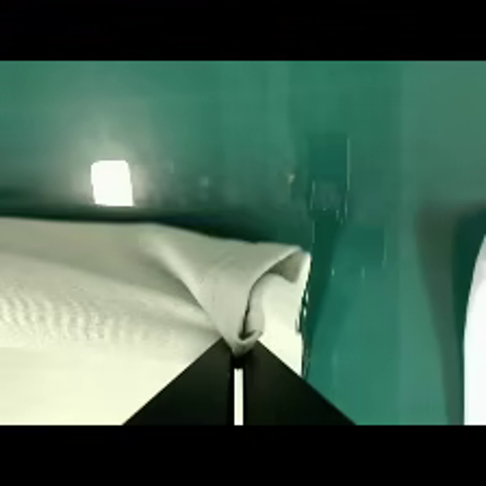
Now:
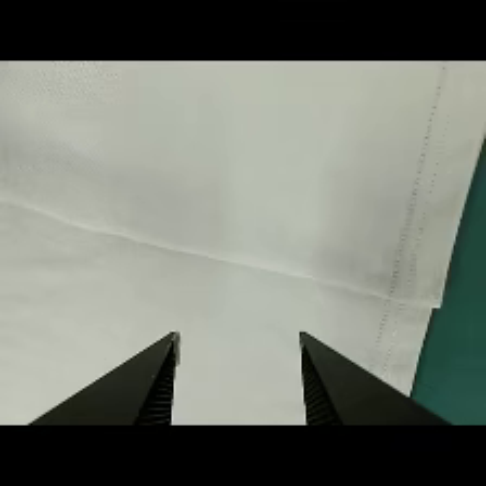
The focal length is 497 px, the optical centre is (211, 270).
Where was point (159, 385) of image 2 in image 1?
on the gripper
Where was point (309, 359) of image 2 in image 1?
on the gripper
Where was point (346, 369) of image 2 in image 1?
on the gripper
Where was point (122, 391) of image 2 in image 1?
on the gripper
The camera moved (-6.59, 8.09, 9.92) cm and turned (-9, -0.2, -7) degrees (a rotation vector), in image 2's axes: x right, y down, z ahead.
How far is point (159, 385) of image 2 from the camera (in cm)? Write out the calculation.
Match in image 1: it moves with the camera, so can't triangulate
Depth ≈ 14.3 cm
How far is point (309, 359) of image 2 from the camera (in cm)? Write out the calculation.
Match in image 1: it moves with the camera, so can't triangulate
Depth ≈ 15.1 cm
